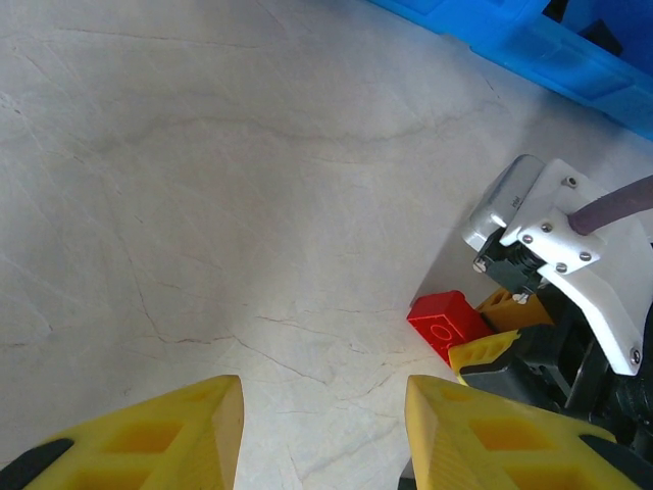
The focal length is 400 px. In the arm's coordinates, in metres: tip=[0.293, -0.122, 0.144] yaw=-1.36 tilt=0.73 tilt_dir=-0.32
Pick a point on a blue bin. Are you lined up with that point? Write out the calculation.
Blue bin: at (511, 33)
Going straight down, the gripper lands at: (222, 351)
Error right in the picture ≈ 0.158 m
Error up in the picture ≈ 0.186 m
Picture right, in the arm's axes = (cos(yaw), sin(yaw)) = (cos(-1.36), sin(-1.36)) = (0.209, -0.978)
Picture up, in the arm's axes = (-sin(yaw), cos(yaw)) = (0.978, 0.209)
Move = error right · picture right + error up · picture up = 0.158 · (0.209, -0.978) + 0.186 · (0.978, 0.209) = (0.215, -0.116) m
Goal = tip + move = (0.293, -0.122) + (0.215, -0.116) = (0.508, -0.238) m
Length of the move = √(0.215² + (-0.116)²) = 0.244 m
Lined up (within 0.02 m)? 0.244 ≥ 0.02, so no
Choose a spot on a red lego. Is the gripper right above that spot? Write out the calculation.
Red lego: at (447, 322)
Going straight down, the gripper lands at: (222, 351)
Error right in the picture ≈ 0.117 m
Error up in the picture ≈ 0.013 m
Picture right, in the arm's axes = (cos(yaw), sin(yaw)) = (cos(-1.36), sin(-1.36)) = (0.209, -0.978)
Picture up, in the arm's axes = (-sin(yaw), cos(yaw)) = (0.978, 0.209)
Move = error right · picture right + error up · picture up = 0.117 · (0.209, -0.978) + 0.013 · (0.978, 0.209) = (0.037, -0.112) m
Goal = tip + move = (0.293, -0.122) + (0.037, -0.112) = (0.330, -0.234) m
Length of the move = √(0.037² + (-0.112)²) = 0.118 m
Lined up (within 0.02 m)? 0.118 ≥ 0.02, so no
